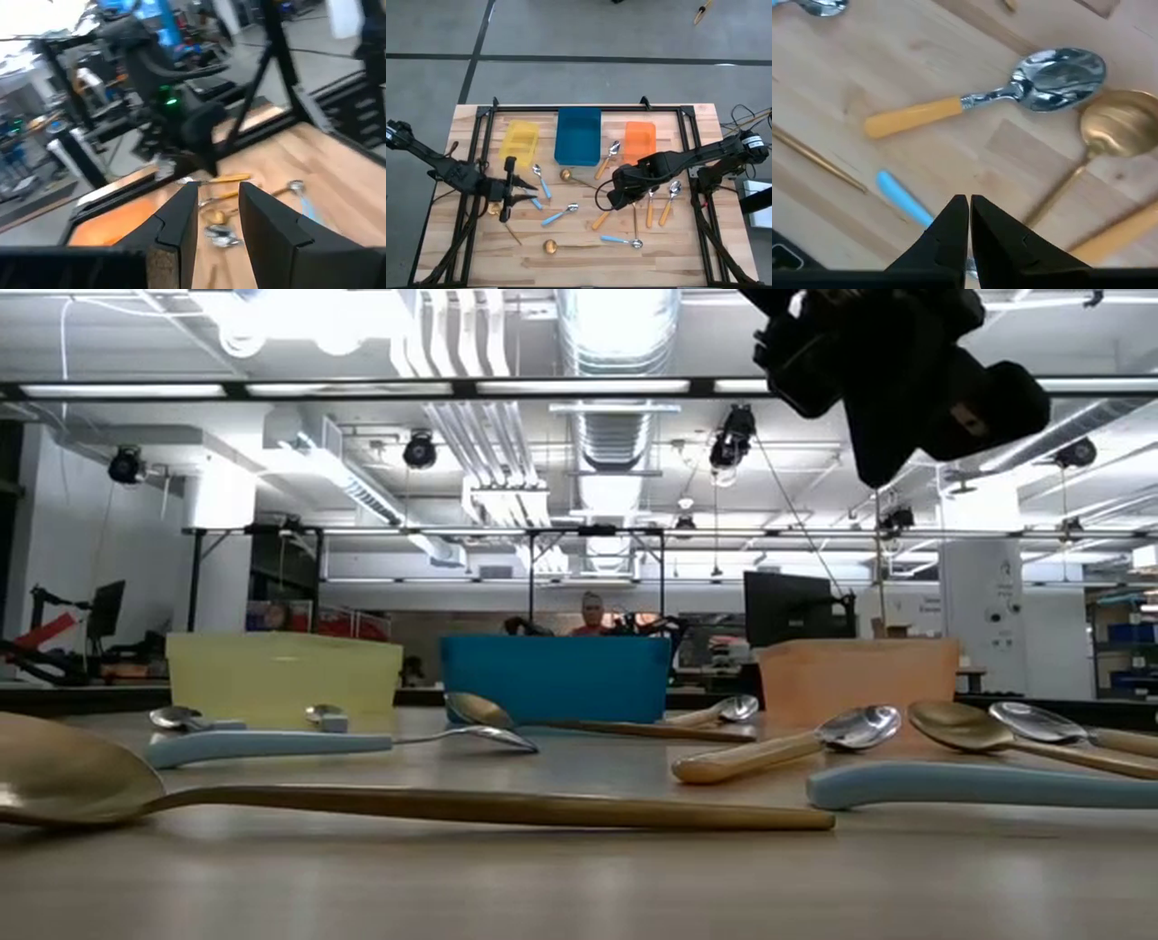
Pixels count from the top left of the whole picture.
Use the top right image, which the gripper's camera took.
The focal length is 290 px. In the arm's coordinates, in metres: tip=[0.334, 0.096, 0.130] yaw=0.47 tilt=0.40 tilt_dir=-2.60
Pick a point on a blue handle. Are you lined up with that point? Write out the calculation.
Blue handle: pixel (902, 198)
Where the gripper would land: (1028, 123)
Error right in the picture ≈ -0.104 m
Error up in the picture ≈ -0.079 m
Picture right, in the arm's axes = (cos(yaw), sin(yaw)) = (cos(0.47), sin(0.47)) = (0.892, 0.453)
Picture up, in the arm's axes = (-sin(yaw), cos(yaw)) = (-0.453, 0.892)
Move = error right × picture right + error up × picture up = -0.104 × (0.892, 0.453) + (-0.079) × (-0.453, 0.892) = (-0.057, -0.118) m
Goal = tip + move = (0.334, 0.096) + (-0.057, -0.118) = (0.277, -0.022) m
Length of the move = √((-0.057)² + (-0.118)²) = 0.131 m
Lined up (within 0.02 m)? 0.131 ≥ 0.02, so no
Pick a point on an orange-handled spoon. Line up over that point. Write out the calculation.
Orange-handled spoon: pixel (1001, 90)
Where the gripper would land: (1028, 123)
Error right in the picture ≈ -0.021 m
Error up in the picture ≈ 0.023 m
Picture right, in the arm's axes = (cos(yaw), sin(yaw)) = (cos(0.47), sin(0.47)) = (0.892, 0.453)
Picture up, in the arm's axes = (-sin(yaw), cos(yaw)) = (-0.453, 0.892)
Move = error right × picture right + error up × picture up = -0.021 × (0.892, 0.453) + 0.023 × (-0.453, 0.892) = (-0.029, 0.011) m
Goal = tip + move = (0.334, 0.096) + (-0.029, 0.011) = (0.305, 0.107) m
Length of the move = √((-0.029)² + 0.011²) = 0.031 m
Already lined up (within 0.02 m)? 0.031 ≥ 0.02, so no
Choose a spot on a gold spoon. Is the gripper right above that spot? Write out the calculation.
Gold spoon: pixel (1118, 126)
Where the gripper would land: (1028, 123)
Error right in the picture ≈ 0.058 m
Error up in the picture ≈ 0.006 m
Picture right, in the arm's axes = (cos(yaw), sin(yaw)) = (cos(0.47), sin(0.47)) = (0.892, 0.453)
Picture up, in the arm's axes = (-sin(yaw), cos(yaw)) = (-0.453, 0.892)
Move = error right × picture right + error up × picture up = 0.058 × (0.892, 0.453) + 0.006 × (-0.453, 0.892) = (0.049, 0.032) m
Goal = tip + move = (0.334, 0.096) + (0.049, 0.032) = (0.383, 0.128) m
Length of the move = √(0.049² + 0.032²) = 0.059 m
Lined up (within 0.02 m)? 0.059 ≥ 0.02, so no
